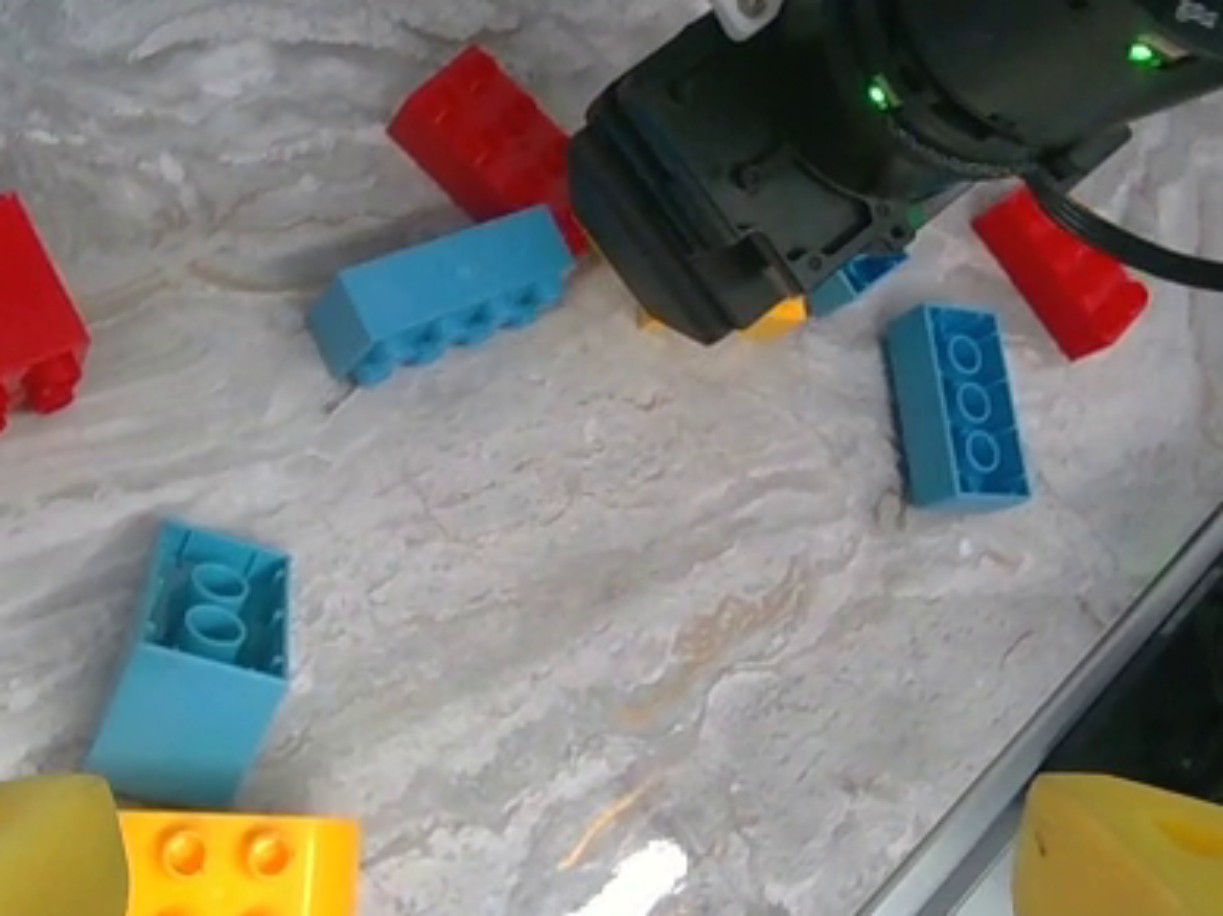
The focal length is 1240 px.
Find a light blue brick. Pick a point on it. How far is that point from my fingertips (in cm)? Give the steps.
Where the fingertips would meet: pixel (568, 844), depth ≈ 9.3 cm
Light blue brick: pixel (199, 657), depth ≈ 24.6 cm
Forward = object depth - fingertip depth = 24.6 - 9.3 = 15.3 cm
Right of the fingertips ≈ -7.2 cm
Down from the fingertips ≈ 2.0 cm
Total distance = sqrt(forward^2 + right^2 + down^2) = sqrt(15.3^2 + (-7.2)^2 + 2.0^2) = 17.0 cm
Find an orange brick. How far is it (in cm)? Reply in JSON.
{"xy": [233, 901], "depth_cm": 23.4}
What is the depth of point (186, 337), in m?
0.306
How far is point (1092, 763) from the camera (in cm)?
38.4
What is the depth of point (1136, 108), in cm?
19.5
